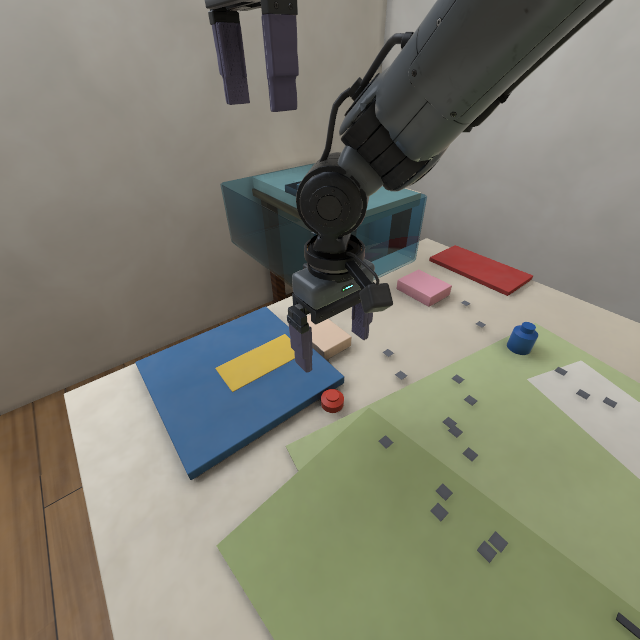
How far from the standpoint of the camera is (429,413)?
1.731 feet

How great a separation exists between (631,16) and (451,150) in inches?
27.91

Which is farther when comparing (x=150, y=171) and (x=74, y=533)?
(x=150, y=171)

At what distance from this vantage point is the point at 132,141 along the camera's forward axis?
4.190 ft

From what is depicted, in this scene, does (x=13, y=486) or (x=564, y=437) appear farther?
(x=13, y=486)

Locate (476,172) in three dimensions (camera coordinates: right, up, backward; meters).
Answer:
(0.764, 0.720, -1.614)

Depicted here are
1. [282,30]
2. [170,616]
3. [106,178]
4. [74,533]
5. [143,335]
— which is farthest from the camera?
[143,335]

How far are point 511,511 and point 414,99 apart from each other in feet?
1.53

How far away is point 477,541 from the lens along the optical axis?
38.7 cm

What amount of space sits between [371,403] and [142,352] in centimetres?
156.2

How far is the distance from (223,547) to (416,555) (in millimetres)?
223

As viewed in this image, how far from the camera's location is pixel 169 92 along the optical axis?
1.27 meters

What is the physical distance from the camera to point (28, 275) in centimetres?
127.9

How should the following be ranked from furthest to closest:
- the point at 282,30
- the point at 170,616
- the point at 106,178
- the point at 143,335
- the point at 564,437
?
1. the point at 143,335
2. the point at 106,178
3. the point at 564,437
4. the point at 170,616
5. the point at 282,30

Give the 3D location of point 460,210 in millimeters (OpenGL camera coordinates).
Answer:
(747, 582, -1756)

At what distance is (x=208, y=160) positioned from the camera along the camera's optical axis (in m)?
1.48

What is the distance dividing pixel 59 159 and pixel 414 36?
143.1 cm

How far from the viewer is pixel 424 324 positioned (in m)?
0.71

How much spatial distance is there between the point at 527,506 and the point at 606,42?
152.7cm

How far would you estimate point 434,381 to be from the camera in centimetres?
57.9

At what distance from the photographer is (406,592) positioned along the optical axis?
0.35 meters

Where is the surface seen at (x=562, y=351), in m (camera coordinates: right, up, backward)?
(0.464, -0.060, -0.633)

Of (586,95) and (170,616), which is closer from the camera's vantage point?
(170,616)
